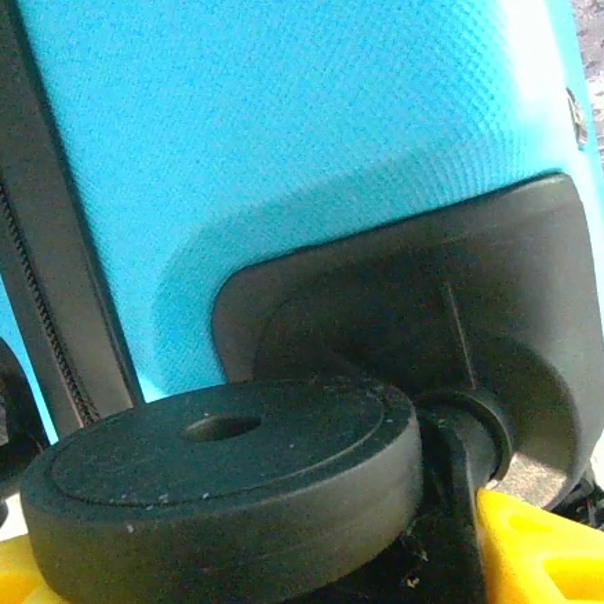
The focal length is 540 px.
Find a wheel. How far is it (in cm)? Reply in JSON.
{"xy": [224, 491], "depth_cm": 5.9}
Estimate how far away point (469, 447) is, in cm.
9.8
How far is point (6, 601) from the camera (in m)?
0.068
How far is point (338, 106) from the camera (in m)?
0.101
